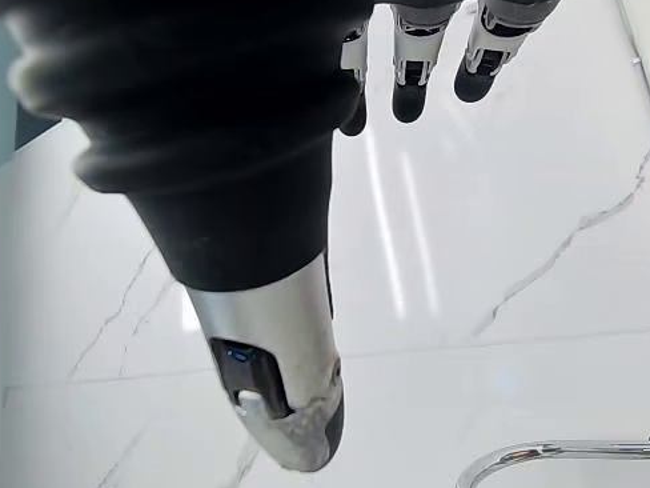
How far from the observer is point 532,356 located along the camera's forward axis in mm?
589

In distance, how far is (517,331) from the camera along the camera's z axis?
603 mm

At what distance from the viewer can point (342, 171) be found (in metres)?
0.77

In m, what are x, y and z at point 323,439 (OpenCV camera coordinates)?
(0.000, 0.040, 0.083)

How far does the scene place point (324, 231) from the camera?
73 millimetres

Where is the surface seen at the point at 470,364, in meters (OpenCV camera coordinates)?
(0.221, 0.183, 0.622)

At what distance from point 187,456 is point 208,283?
0.92 m

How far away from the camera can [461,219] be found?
0.66m

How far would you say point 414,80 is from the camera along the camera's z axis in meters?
0.19

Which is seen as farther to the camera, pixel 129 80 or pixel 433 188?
pixel 433 188

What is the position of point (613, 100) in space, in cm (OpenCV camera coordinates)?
(40.8, -20.3, 57.6)

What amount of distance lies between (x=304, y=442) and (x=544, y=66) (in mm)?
718

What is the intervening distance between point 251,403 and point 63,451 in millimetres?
1313

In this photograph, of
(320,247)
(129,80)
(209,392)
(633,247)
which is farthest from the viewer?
(209,392)

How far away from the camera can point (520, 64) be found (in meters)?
0.64

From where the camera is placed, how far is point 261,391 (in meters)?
0.07

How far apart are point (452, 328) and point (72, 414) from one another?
1.02 metres

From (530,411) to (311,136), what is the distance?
644 mm

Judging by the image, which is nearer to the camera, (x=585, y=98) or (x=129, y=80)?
(x=129, y=80)

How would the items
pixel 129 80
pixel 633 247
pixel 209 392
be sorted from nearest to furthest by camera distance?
pixel 129 80 → pixel 633 247 → pixel 209 392

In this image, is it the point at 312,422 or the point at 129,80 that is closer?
the point at 129,80

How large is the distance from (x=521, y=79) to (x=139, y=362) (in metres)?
0.97

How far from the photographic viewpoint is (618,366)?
54.1 centimetres
